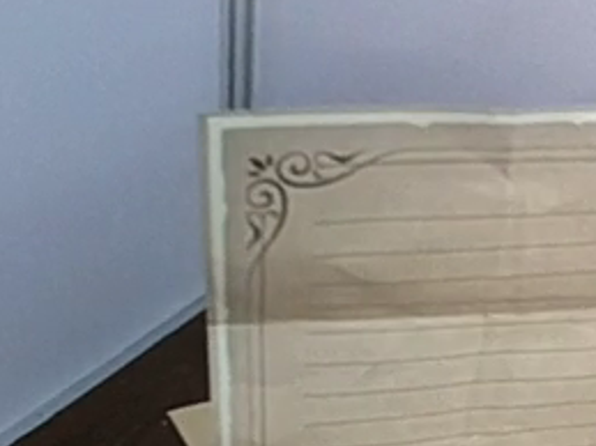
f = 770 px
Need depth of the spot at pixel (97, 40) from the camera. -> approx. 72.5 centimetres
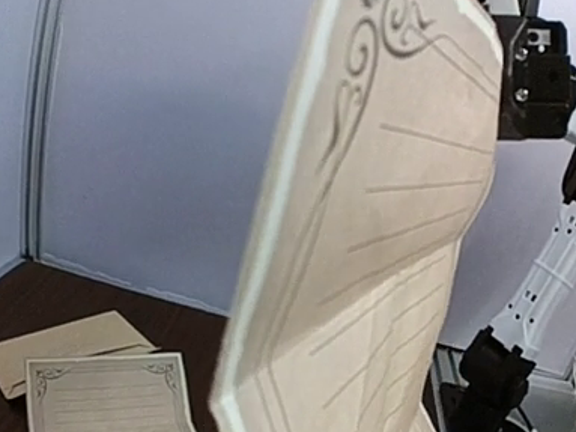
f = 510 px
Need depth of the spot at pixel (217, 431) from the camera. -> approx. 53.4 centimetres
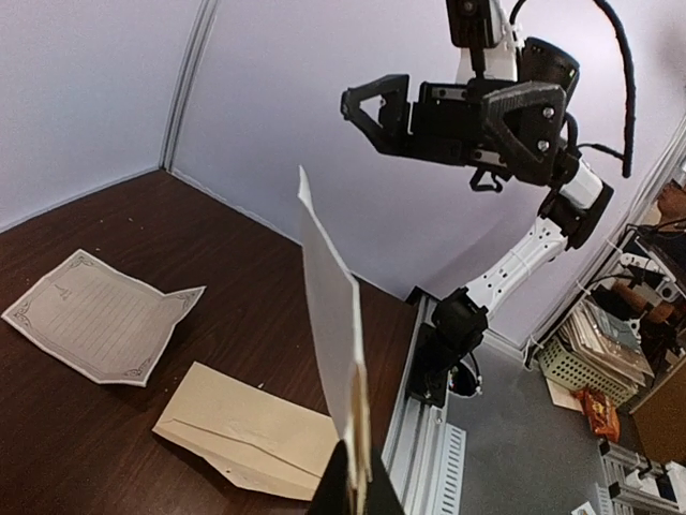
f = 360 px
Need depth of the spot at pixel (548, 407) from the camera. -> approx. 64.7 centimetres
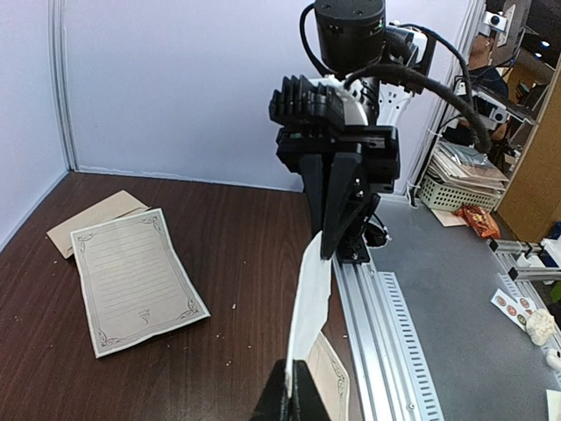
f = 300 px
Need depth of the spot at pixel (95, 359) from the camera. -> approx. 32.6 centimetres
